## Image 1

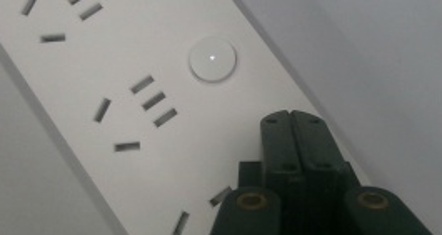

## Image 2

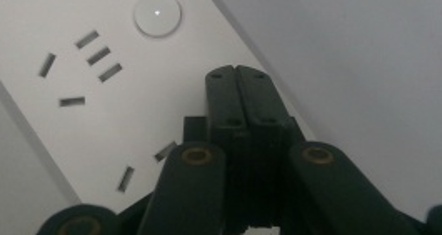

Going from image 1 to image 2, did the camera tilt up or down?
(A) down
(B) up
A
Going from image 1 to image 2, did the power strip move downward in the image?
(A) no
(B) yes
A
